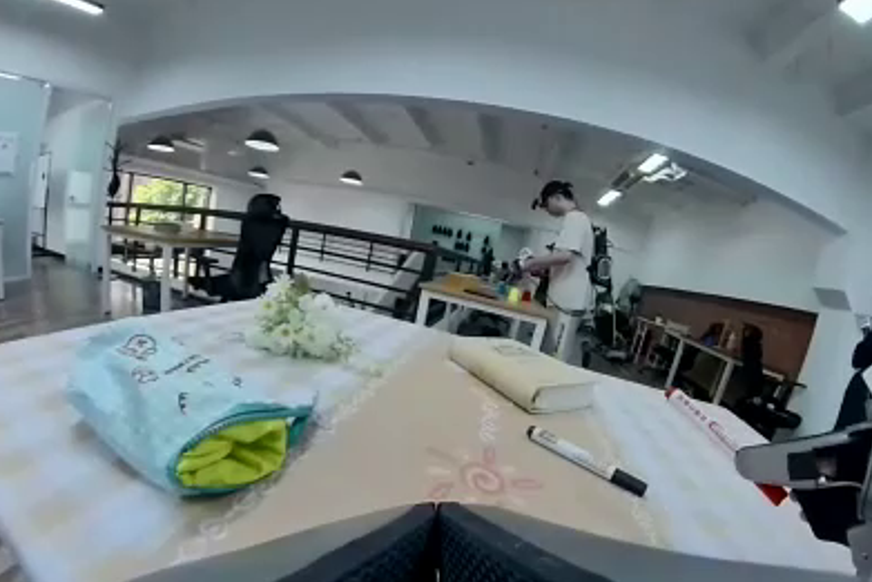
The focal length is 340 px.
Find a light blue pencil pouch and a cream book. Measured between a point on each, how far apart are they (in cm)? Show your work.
Light blue pencil pouch: at (183, 404), depth ≈ 20.0 cm
Cream book: at (522, 371), depth ≈ 49.7 cm
Offset across the image ≈ 30.9 cm
Depth offset = 49.7 - 20.0 = 29.7 cm
Total distance = √(offset across the image² + depth offset²) = √(30.9² + 29.7²) = 42.9 cm
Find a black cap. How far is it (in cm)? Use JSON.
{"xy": [627, 485], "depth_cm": 30.8}
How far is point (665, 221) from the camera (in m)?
4.67
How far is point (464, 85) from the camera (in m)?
2.41
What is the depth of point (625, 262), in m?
4.96
